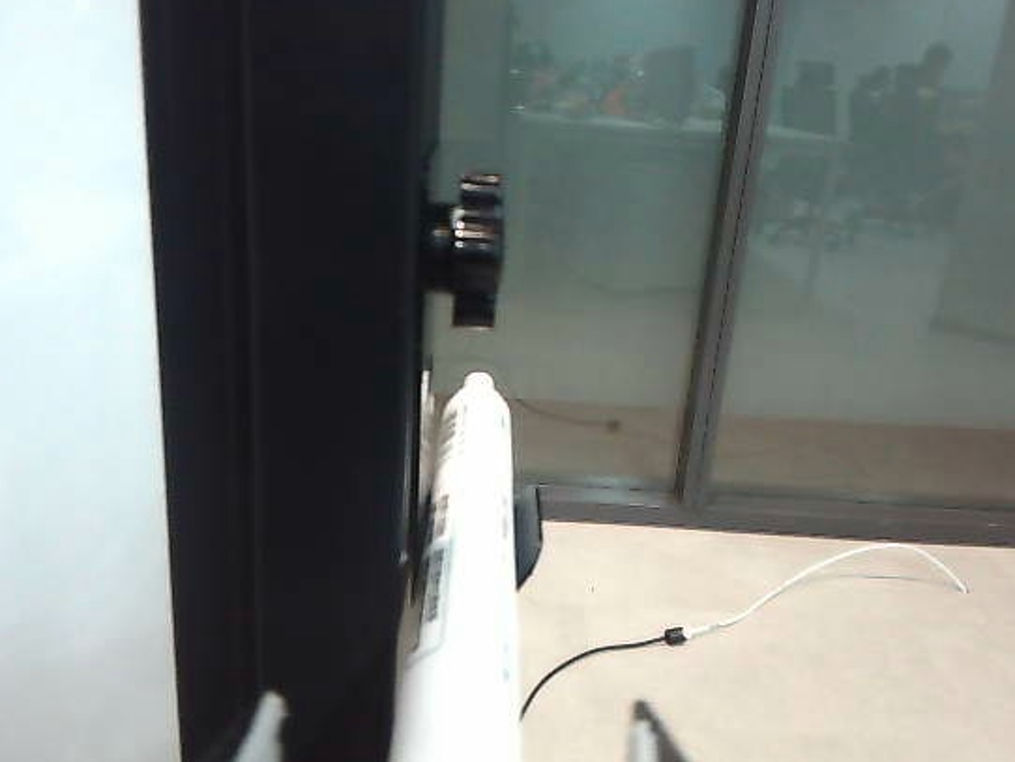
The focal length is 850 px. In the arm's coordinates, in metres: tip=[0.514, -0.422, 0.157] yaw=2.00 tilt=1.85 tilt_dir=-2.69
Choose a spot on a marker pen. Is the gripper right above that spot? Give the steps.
Marker pen: at (457, 609)
Where the gripper would land: (454, 719)
Error right in the image: about -0.002 m
Error up in the image: about 0.020 m
Image right, in the arm's axes = (cos(yaw), sin(yaw)) = (cos(2.00), sin(2.00)) = (-0.416, 0.909)
Image up, in the arm's axes = (-sin(yaw), cos(yaw)) = (-0.909, -0.416)
Move = error right * image right + error up * image up = -0.002 * (-0.416, 0.909) + 0.020 * (-0.909, -0.416) = (-0.017, -0.010) m
New position = tip + move = (0.514, -0.422) + (-0.017, -0.010) = (0.497, -0.432) m
Distance to move = sqrt((-0.017)^2 + (-0.010)^2) = 0.01972 m
Lined up (within 0.02 m)? 0.01972 < 0.02, so yes
